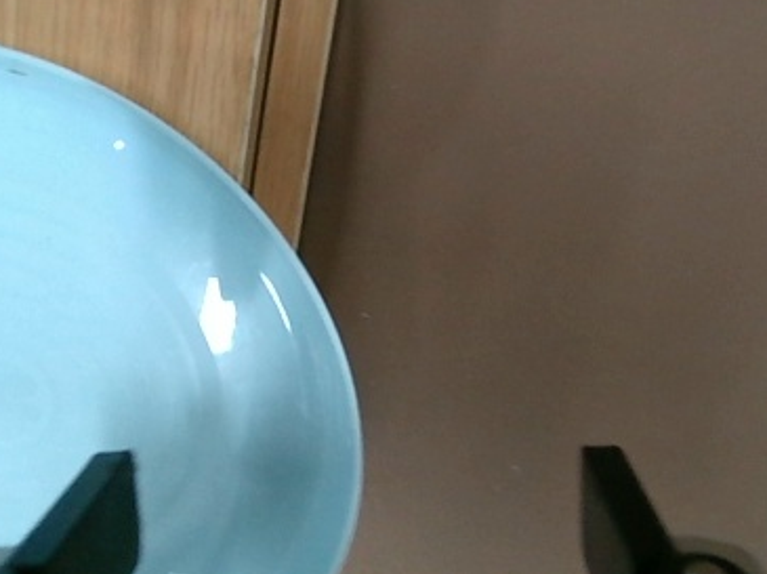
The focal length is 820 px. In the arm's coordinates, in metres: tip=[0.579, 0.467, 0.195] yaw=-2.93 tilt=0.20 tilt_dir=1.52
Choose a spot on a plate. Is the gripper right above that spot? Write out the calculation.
Plate: at (3, 282)
Where the gripper would land: (362, 449)
Gap right in the picture: about -0.073 m
Gap up in the picture: about 0.035 m
Picture right, in the arm's axes = (cos(yaw), sin(yaw)) = (cos(-2.93), sin(-2.93)) = (-0.978, -0.210)
Picture up, in the arm's axes = (-sin(yaw), cos(yaw)) = (0.210, -0.978)
Move = gap right * picture right + gap up * picture up = -0.073 * (-0.978, -0.210) + 0.035 * (0.210, -0.978) = (0.079, -0.019) m
Goal = tip + move = (0.579, 0.467) + (0.079, -0.019) = (0.658, 0.448) m
Length of the move = sqrt(0.079^2 + (-0.019)^2) = 0.081 m
Lined up (within 0.02 m)? 0.081 >= 0.02, so no
